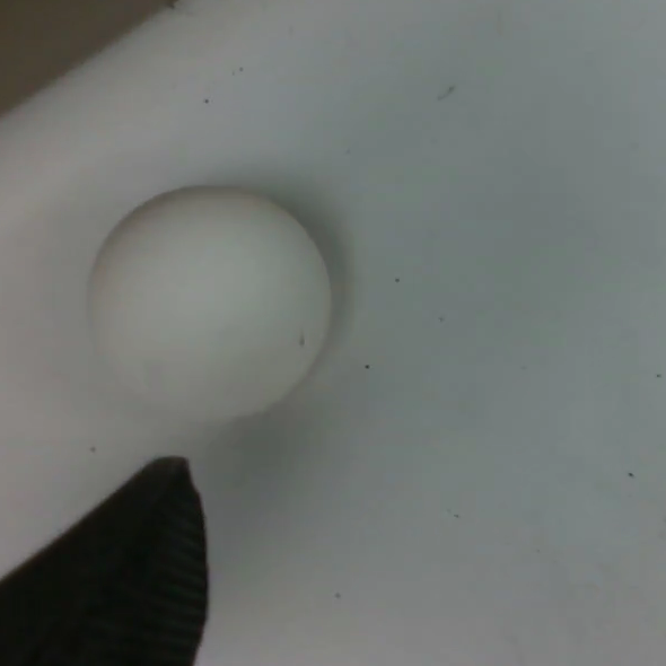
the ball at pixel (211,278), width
38 mm
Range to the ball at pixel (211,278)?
155 mm
